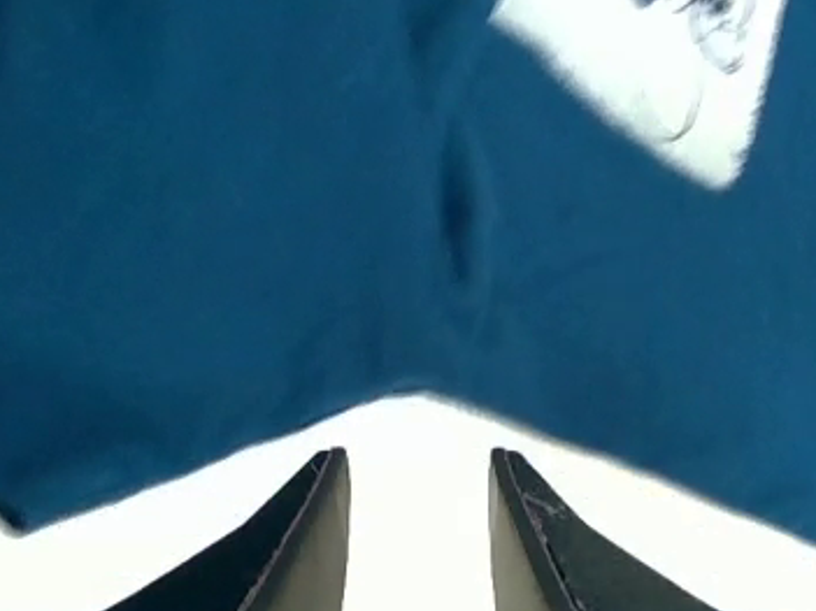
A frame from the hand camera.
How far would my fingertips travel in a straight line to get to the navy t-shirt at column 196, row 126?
117 millimetres.
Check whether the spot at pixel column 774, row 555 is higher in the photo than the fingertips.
No.
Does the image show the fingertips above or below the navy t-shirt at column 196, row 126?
Below.
